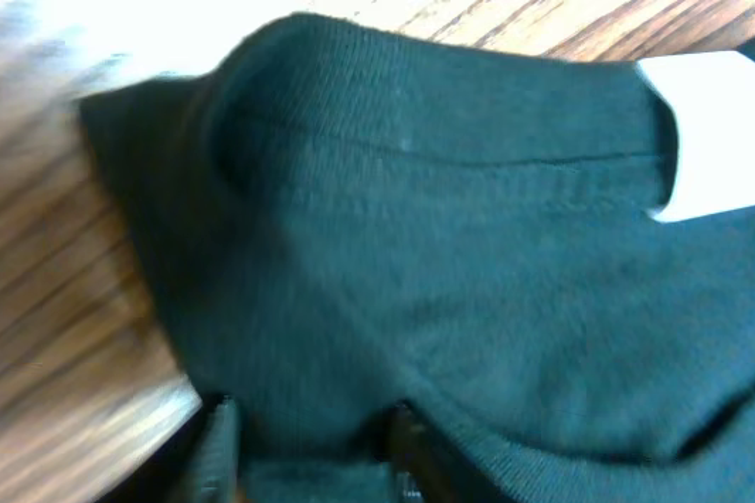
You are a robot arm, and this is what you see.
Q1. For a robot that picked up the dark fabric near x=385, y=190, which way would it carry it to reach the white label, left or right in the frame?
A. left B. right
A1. B

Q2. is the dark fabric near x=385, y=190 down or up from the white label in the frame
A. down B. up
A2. A

